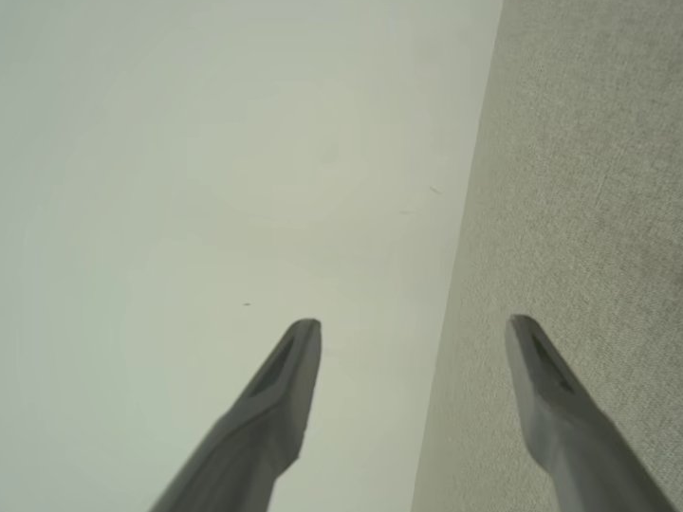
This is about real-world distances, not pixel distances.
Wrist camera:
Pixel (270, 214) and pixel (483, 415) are 44cm apart.
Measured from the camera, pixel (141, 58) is 60cm away.
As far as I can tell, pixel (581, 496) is 6cm from the camera.
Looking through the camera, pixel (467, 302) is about 38cm away.
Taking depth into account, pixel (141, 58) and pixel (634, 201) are 58cm apart.
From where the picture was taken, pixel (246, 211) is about 67cm away.
